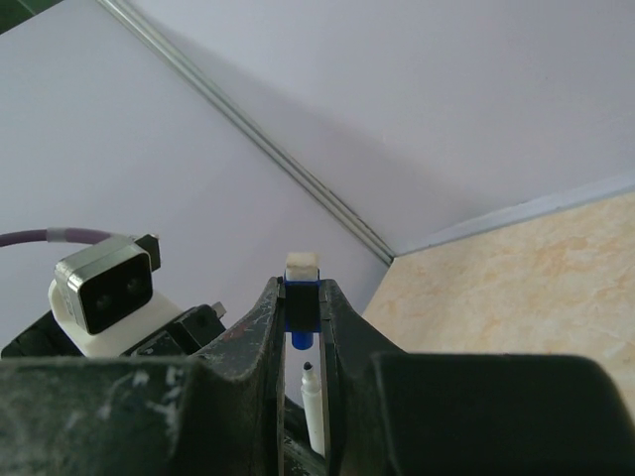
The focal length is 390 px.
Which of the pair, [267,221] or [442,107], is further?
[267,221]

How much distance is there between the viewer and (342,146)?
83.4 cm

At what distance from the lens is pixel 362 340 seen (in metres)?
0.093

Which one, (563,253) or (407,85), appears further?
(407,85)

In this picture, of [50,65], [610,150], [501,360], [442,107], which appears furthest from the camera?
[50,65]

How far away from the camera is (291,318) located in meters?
0.134

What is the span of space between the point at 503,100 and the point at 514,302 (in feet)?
0.975

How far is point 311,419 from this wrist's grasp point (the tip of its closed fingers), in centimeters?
6.5

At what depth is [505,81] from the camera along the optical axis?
549 millimetres

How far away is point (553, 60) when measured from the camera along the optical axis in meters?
0.496

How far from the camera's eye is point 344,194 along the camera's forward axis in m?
0.961

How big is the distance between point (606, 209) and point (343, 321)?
58.6cm

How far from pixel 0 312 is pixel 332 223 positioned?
27.13 inches

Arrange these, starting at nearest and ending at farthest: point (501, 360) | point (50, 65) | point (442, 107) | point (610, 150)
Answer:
point (501, 360)
point (610, 150)
point (442, 107)
point (50, 65)

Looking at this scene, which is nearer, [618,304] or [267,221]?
[618,304]

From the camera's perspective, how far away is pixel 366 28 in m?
0.601

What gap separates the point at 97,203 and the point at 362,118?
1.789ft

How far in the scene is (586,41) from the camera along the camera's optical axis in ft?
1.515

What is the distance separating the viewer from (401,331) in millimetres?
719

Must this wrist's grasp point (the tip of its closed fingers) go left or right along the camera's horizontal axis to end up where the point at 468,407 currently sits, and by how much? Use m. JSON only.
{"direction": "right", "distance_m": 0.016}

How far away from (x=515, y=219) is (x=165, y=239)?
2.233 feet

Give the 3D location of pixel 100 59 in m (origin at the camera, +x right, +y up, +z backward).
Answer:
(-0.464, 0.388, -0.823)

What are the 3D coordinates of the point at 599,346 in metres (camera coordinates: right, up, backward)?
(0.299, -0.112, -0.406)

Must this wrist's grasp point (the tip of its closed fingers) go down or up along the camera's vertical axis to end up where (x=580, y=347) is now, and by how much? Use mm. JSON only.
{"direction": "down", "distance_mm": 97}

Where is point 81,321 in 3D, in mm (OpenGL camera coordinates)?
(-128, -44, -208)

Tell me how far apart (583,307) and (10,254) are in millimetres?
890

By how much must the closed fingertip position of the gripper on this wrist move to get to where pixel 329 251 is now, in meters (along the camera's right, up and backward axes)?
(0.035, -0.005, -0.816)
